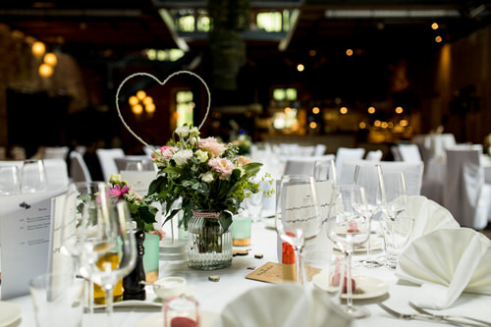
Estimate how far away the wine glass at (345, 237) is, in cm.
92.2
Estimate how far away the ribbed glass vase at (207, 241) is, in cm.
120.2
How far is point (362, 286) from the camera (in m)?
1.018
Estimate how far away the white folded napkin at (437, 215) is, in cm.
133.1
